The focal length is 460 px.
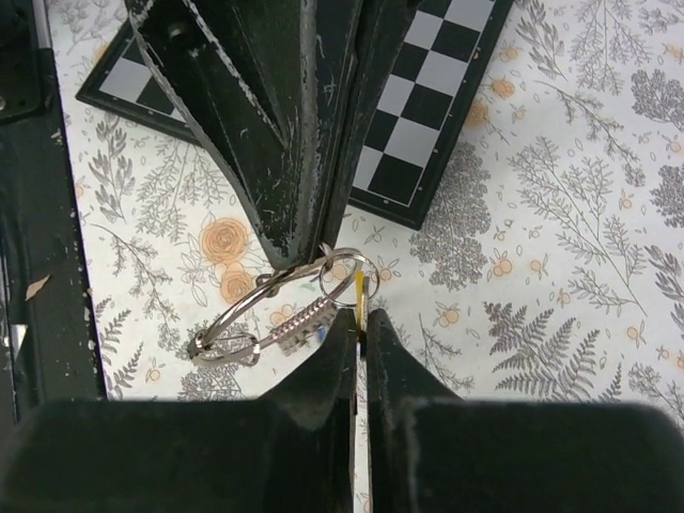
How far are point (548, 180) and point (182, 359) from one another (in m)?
0.331

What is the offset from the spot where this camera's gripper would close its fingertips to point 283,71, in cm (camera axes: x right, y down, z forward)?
(-2.2, -6.8, -2.8)

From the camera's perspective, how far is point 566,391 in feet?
1.097

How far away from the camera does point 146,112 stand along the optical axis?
1.311 feet

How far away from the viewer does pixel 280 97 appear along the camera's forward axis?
124 mm

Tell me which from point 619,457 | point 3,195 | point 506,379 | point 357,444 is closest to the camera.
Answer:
point 619,457

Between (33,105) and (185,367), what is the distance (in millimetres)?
275

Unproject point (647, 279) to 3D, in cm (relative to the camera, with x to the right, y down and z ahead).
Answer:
(24.3, 1.8, 35.3)

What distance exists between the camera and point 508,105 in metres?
0.403

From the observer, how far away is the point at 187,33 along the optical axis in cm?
13.4

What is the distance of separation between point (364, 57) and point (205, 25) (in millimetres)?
44

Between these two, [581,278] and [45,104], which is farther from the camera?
[45,104]

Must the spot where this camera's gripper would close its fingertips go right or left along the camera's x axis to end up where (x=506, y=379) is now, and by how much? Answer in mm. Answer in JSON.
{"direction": "right", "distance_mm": 117}

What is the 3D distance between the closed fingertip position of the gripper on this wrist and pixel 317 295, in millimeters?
221

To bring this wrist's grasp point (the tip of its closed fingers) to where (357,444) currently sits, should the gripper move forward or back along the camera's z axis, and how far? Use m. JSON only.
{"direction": "back", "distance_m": 0.081}

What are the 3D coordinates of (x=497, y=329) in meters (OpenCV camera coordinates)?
(0.120, 0.057, 0.350)

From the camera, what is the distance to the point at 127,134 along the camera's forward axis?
0.418m

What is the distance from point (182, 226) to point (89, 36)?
0.725 ft

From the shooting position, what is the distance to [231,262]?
379mm

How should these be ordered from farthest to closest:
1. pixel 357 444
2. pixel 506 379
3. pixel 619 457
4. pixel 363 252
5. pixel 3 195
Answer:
pixel 3 195
pixel 363 252
pixel 506 379
pixel 357 444
pixel 619 457

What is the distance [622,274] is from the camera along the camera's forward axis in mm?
355

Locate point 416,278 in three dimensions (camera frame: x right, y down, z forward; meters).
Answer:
(0.059, 0.017, 0.366)

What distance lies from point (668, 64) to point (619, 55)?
0.146ft

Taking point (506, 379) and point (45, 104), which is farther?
point (45, 104)

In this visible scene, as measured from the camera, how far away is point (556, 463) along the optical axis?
3.0 centimetres

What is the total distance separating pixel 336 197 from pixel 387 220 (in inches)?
9.82

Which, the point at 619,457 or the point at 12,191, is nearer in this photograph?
the point at 619,457
